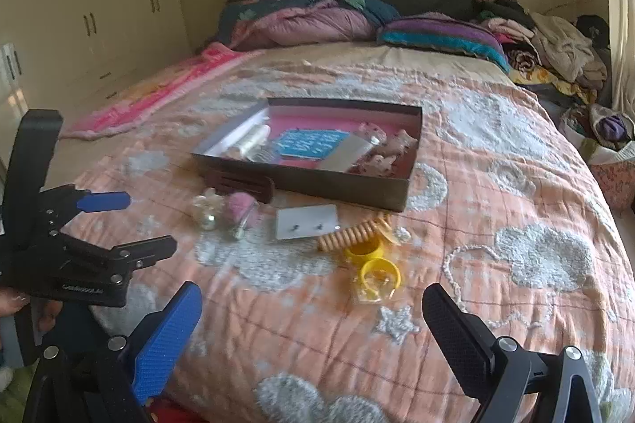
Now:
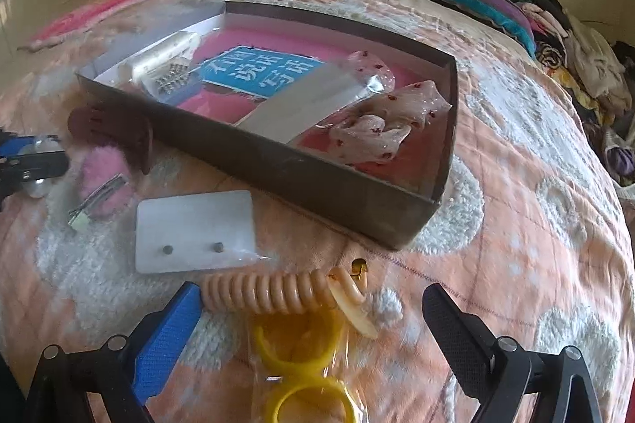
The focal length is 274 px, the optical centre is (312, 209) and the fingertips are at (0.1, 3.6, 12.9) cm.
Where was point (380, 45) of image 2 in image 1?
[376, 113]
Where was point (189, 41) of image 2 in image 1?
[264, 130]
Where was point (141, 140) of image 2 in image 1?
[263, 185]
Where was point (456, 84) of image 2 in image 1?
[421, 127]
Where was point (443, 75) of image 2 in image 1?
[416, 121]
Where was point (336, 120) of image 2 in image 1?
[361, 161]
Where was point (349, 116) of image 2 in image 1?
[366, 158]
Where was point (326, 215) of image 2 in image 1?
[366, 203]
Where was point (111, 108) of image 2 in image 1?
[237, 172]
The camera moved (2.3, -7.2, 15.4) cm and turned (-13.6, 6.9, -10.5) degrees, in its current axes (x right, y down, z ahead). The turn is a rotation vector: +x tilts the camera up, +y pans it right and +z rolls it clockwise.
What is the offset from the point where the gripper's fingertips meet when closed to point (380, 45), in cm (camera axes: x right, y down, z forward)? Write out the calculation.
Match in image 1: (376, 113)
Lens distortion: too large to triangulate
Depth: about 25.1 cm
Right of the camera: about 7.4 cm
Down from the camera: about -17.8 cm
Offset = (right, down, depth) - fingertips = (7.4, -17.8, 25.1) - (0.1, 3.6, 12.9) = (7.3, -21.4, 12.2) cm
Is that point where the fingertips would close? no
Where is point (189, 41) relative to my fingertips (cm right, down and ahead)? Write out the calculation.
Match in image 1: (264, 130)
Lens distortion: too large to triangulate
Depth: about 18.6 cm
Right of the camera: about -10.7 cm
Down from the camera: about -14.7 cm
Offset = (right, down, depth) - fingertips = (-10.7, -14.7, 18.6) - (0.1, 3.6, 12.9) = (-10.8, -18.3, 5.7) cm
Is that point where the fingertips would close? no
